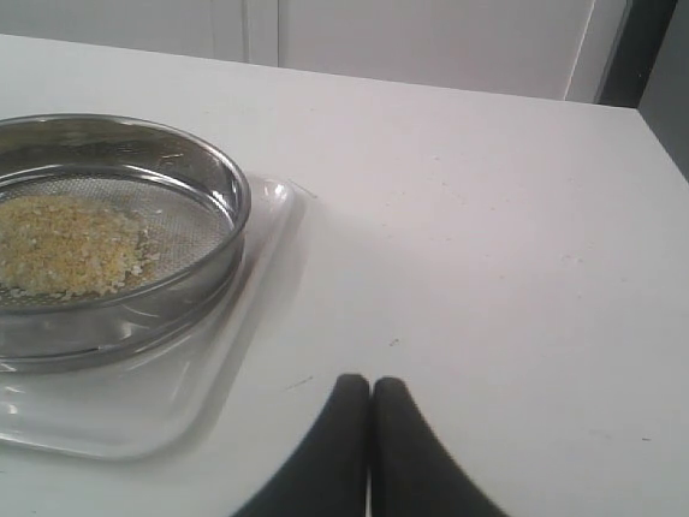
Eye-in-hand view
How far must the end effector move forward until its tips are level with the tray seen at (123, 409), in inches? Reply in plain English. Along the gripper's pointing direction, the tray seen at (123, 409) lies ahead of the fingertips by 6.0 in.
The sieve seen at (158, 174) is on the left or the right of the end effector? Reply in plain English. To line up with the sieve seen at (158, 174), the gripper must shift left.
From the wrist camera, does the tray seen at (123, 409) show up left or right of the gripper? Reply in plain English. Relative to my fingers, the tray seen at (123, 409) is on my left.
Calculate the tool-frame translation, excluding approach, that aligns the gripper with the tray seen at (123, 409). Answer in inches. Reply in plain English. In the tool frame, pointing the fingers straight at the tray seen at (123, 409) calls for a shift of 4.7 in to the left and 3.9 in down.
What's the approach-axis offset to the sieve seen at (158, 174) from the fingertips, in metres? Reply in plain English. Only counting the approach direction, the sieve seen at (158, 174) is forward of the fingertip plane by 0.326 m.
